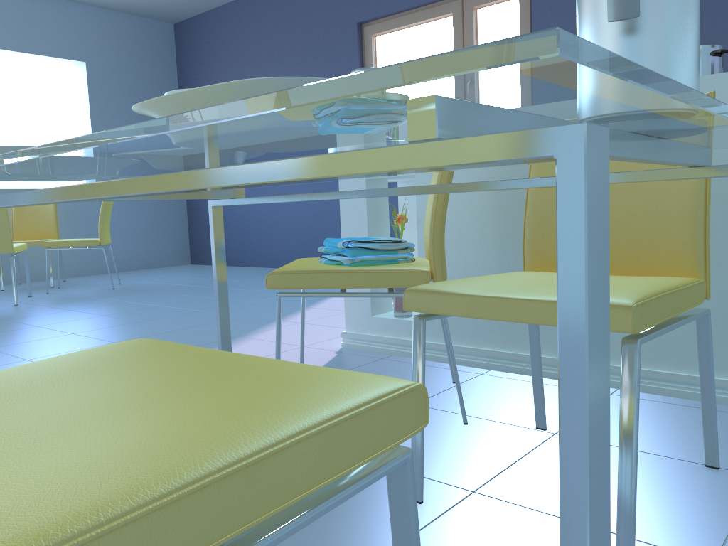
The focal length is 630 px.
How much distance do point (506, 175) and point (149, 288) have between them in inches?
136

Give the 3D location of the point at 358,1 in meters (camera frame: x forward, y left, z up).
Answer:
(4.94, 0.04, 2.13)

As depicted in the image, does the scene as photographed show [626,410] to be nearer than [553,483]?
Yes

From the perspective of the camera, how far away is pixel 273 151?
2.06 feet

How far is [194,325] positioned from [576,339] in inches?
112

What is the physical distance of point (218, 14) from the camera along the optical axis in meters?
6.04

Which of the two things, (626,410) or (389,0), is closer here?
(626,410)

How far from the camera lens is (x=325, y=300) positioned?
3.65 metres

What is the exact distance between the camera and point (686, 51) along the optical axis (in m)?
0.61

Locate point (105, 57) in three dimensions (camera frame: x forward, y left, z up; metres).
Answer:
(5.98, 2.45, 2.04)

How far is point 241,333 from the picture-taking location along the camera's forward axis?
2756mm

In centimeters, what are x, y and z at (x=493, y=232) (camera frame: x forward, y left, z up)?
(192, -40, 12)

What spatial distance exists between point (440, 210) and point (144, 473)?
1.17m

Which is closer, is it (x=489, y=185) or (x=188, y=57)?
(x=489, y=185)

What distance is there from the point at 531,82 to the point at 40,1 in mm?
6379

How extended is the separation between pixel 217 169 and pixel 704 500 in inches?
40.1

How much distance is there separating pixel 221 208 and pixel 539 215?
2.46 ft

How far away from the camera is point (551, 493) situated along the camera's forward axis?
1.12 meters

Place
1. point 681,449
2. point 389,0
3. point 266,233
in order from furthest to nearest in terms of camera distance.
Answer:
point 266,233
point 389,0
point 681,449

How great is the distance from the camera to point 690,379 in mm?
1592

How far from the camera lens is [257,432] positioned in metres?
0.40

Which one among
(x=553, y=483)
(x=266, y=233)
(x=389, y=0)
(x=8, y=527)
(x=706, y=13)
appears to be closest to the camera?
(x=8, y=527)

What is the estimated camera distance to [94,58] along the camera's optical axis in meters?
5.91
